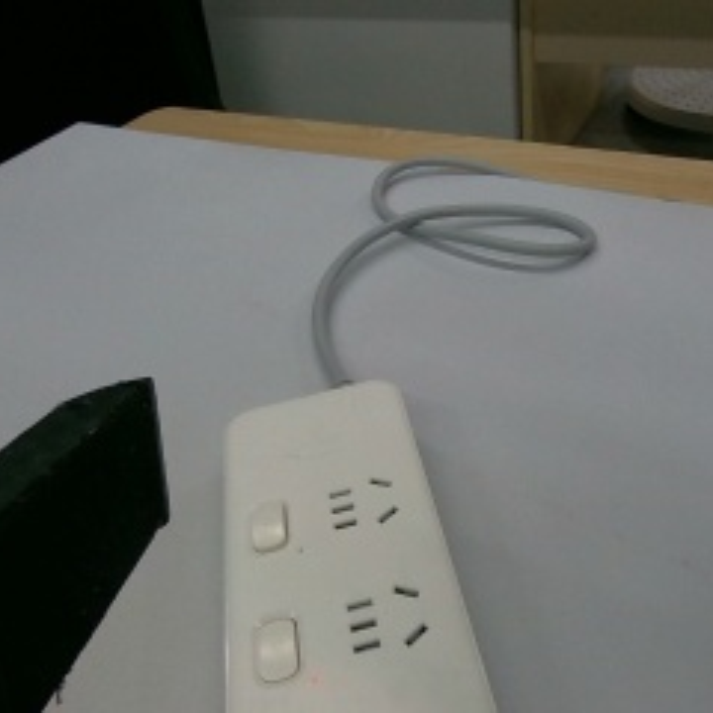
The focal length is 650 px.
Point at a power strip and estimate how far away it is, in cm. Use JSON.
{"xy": [352, 640], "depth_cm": 18.1}
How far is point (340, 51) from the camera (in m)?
1.49
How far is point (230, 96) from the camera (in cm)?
166.0
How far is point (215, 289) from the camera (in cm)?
37.6
